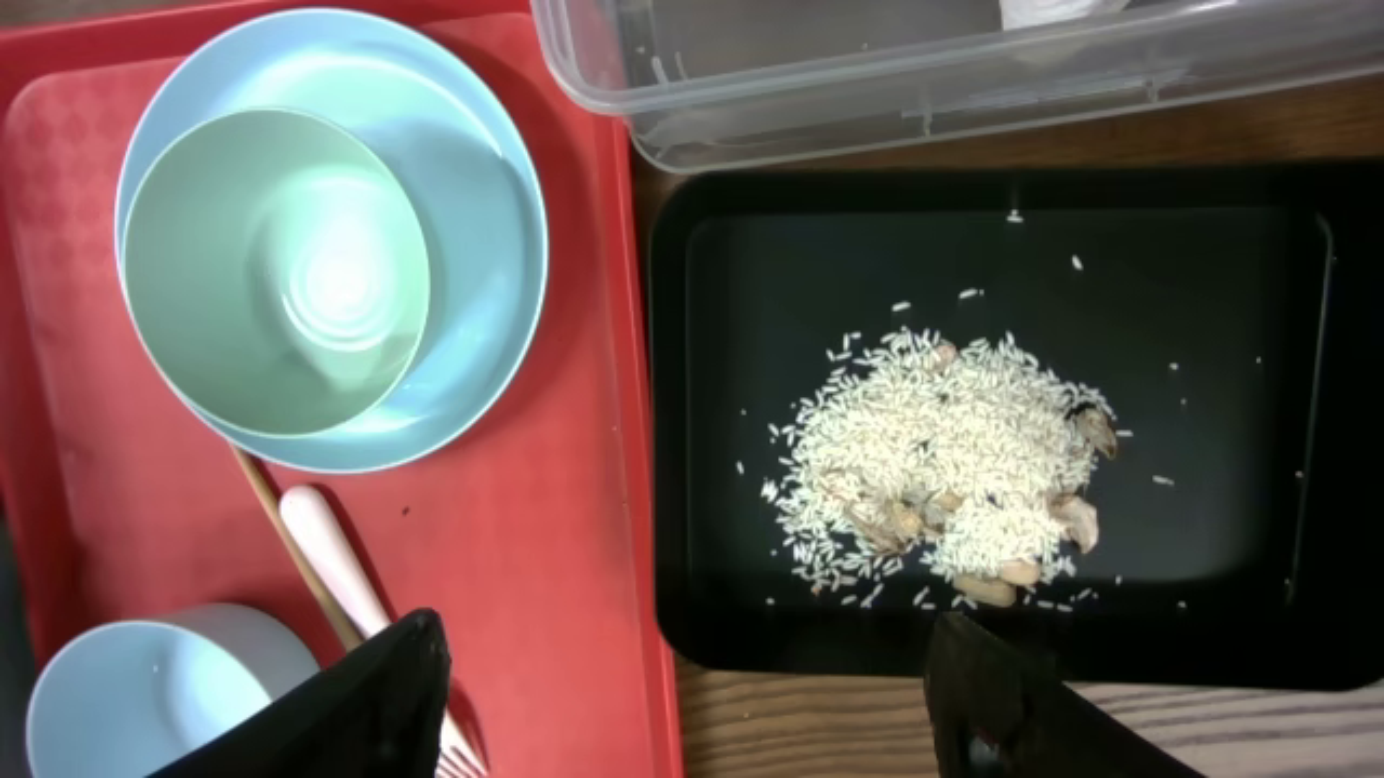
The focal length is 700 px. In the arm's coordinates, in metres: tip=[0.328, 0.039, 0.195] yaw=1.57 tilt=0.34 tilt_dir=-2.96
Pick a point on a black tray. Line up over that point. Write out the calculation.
Black tray: at (736, 433)
Where the gripper would land: (718, 424)
Error right in the image ≈ 0.007 m
Error up in the image ≈ -0.004 m
Image right, in the arm's axes = (cos(yaw), sin(yaw)) = (cos(1.57), sin(1.57)) = (0.001, 1.000)
Image up, in the arm's axes = (-sin(yaw), cos(yaw)) = (-1.000, 0.001)
Move = error right * image right + error up * image up = 0.007 * (0.001, 1.000) + (-0.004) * (-1.000, 0.001) = (0.004, 0.007) m
Goal = tip + move = (0.328, 0.039) + (0.004, 0.007) = (0.332, 0.046) m
Distance to move = sqrt(0.004^2 + 0.007^2) = 0.008 m
Lined up before moving (within 0.02 m)? 0.008 < 0.02, so yes
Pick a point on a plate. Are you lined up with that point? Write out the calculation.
Plate: at (487, 217)
Where the gripper would land: (718, 424)
Error right in the image ≈ -0.096 m
Error up in the image ≈ 0.085 m
Image right, in the arm's axes = (cos(yaw), sin(yaw)) = (cos(1.57), sin(1.57)) = (0.001, 1.000)
Image up, in the arm's axes = (-sin(yaw), cos(yaw)) = (-1.000, 0.001)
Move = error right * image right + error up * image up = -0.096 * (0.001, 1.000) + 0.085 * (-1.000, 0.001) = (-0.085, -0.096) m
Goal = tip + move = (0.328, 0.039) + (-0.085, -0.096) = (0.243, -0.057) m
Distance to move = sqrt((-0.085)^2 + (-0.096)^2) = 0.128 m
Lined up (within 0.02 m)? 0.128 >= 0.02, so no
